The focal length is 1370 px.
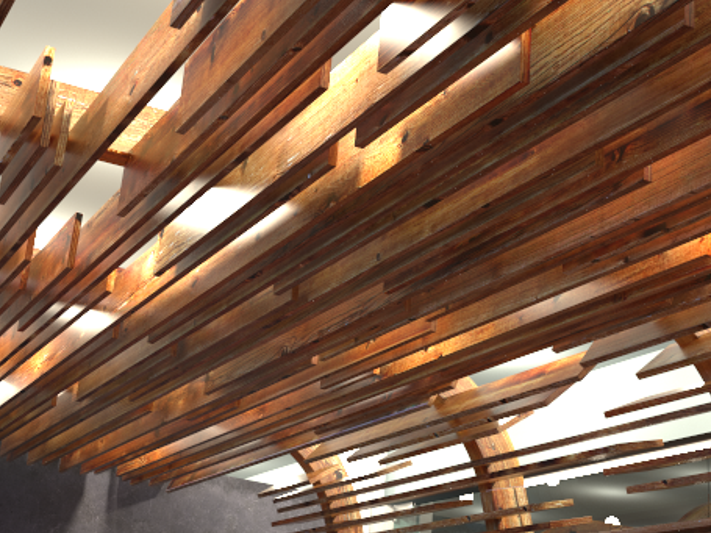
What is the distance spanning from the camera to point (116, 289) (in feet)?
17.5

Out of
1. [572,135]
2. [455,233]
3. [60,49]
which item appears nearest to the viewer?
[572,135]

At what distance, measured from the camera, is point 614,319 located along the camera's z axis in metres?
4.72

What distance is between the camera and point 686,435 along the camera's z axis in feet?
22.8

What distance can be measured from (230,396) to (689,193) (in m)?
3.22

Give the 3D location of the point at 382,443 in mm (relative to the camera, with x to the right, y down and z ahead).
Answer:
(122, 848, 6809)

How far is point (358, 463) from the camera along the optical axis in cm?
971

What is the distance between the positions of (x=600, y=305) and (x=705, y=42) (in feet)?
6.00

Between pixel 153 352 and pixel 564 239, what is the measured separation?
86.4 inches

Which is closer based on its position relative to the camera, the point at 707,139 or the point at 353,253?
the point at 707,139

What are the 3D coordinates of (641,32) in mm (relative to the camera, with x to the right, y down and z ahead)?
(584, -482, 2830)

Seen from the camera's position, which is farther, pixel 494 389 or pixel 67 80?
pixel 494 389

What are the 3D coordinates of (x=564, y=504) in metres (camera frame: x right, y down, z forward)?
(0.85, 0.96, 5.84)

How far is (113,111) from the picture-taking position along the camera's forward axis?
11.7 feet

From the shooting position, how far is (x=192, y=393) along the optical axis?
665cm

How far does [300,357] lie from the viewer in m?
5.52

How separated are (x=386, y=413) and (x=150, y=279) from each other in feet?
5.96

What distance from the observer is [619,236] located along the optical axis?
3969 mm

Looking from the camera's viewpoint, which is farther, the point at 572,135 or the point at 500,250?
the point at 500,250

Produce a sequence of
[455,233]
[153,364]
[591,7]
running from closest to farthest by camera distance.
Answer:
[591,7] → [455,233] → [153,364]

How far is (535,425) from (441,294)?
12.0 ft

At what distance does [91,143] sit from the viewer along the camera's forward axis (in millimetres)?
3732

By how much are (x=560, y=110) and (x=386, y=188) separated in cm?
64
